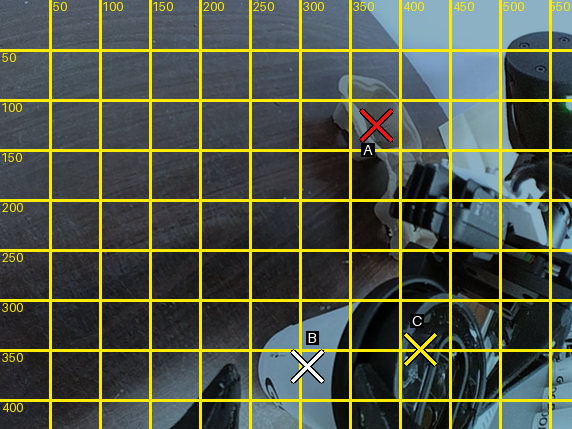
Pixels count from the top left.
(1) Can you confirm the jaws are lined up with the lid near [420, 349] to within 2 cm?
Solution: No.
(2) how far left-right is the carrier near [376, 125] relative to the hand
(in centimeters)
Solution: 9.3 cm right.
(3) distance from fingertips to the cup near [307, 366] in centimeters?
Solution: 4.0 cm.
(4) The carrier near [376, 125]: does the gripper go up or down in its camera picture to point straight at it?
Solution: Up.
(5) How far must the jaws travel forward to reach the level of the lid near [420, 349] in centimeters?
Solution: 0.8 cm.
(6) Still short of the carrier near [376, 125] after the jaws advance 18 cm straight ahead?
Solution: Yes.
